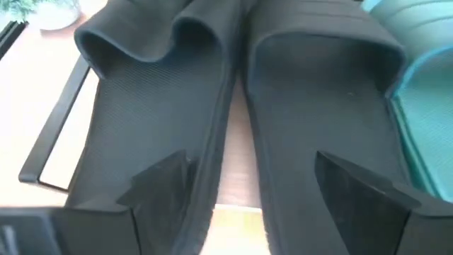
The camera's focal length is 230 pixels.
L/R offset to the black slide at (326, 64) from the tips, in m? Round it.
To line the gripper up with the black slide at (326, 64), it needs to move 0.06 m to the right.

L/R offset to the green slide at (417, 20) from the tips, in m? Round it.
To line the gripper up with the green slide at (417, 20), it needs to move 0.11 m to the right.

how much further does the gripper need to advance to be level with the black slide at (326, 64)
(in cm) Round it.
The approach depth from the fingertips to the black slide at (326, 64) is about 7 cm.

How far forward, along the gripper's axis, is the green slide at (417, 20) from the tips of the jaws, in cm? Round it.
The forward offset of the green slide at (417, 20) from the gripper's fingertips along the gripper's pointing direction is 7 cm.

